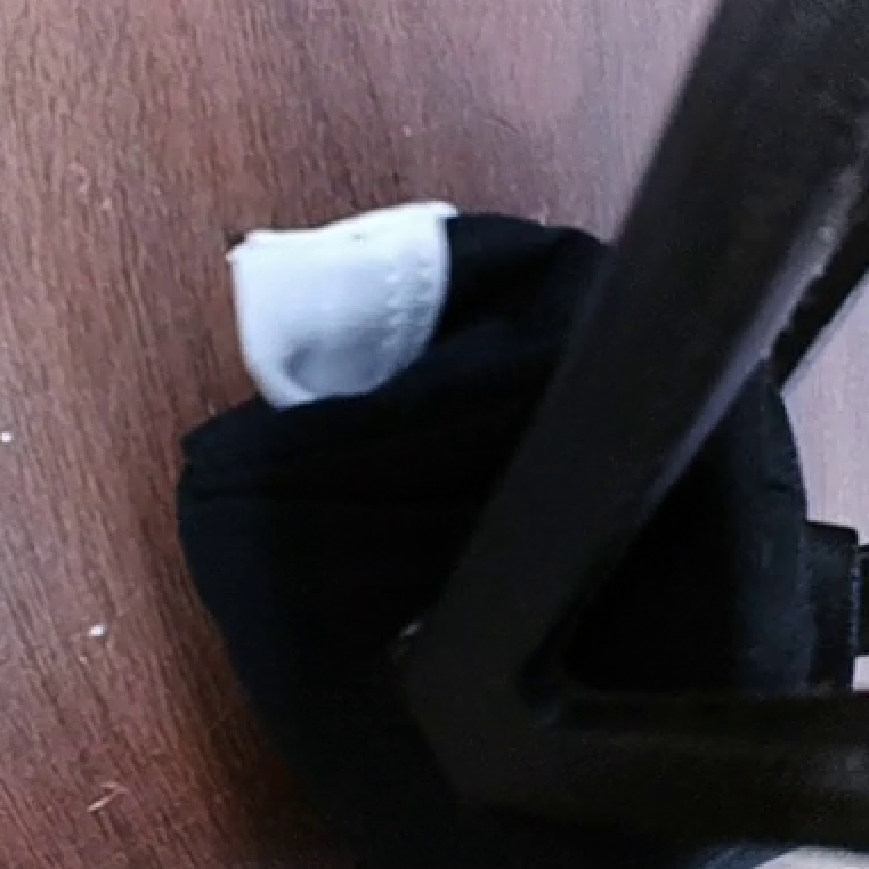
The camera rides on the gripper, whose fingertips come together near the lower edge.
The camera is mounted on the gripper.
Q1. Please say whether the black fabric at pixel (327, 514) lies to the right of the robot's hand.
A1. no

